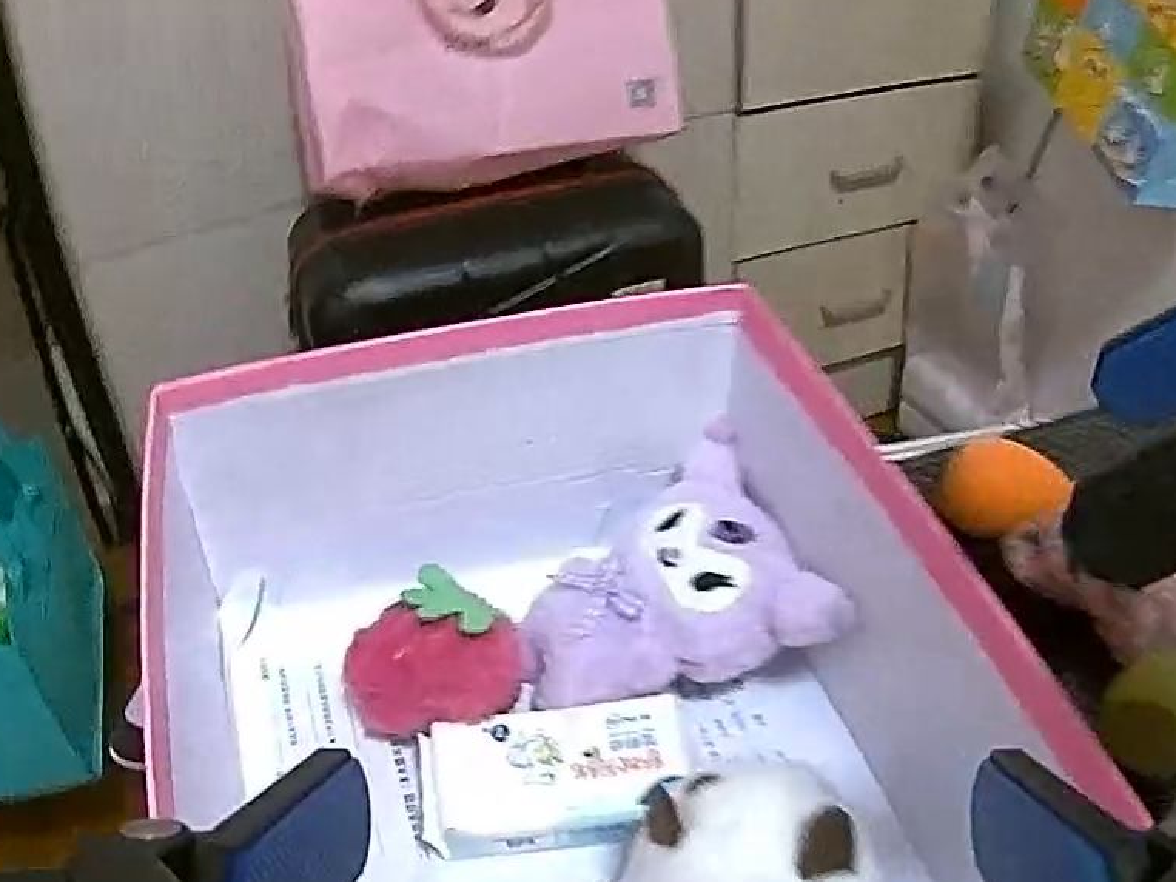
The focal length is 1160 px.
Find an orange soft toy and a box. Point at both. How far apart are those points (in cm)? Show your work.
Orange soft toy: at (999, 483), depth ≈ 43.6 cm
Box: at (493, 447), depth ≈ 39.9 cm
Offset in the image plane ≈ 19.1 cm
Depth offset = 43.6 − 39.9 = 3.7 cm
Straight-line distance = √(offset in the image plane² + depth offset²) = √(19.1² + 3.7²) = 19.5 cm
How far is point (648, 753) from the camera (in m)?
0.346
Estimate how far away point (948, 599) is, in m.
0.295
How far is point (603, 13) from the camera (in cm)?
92.3
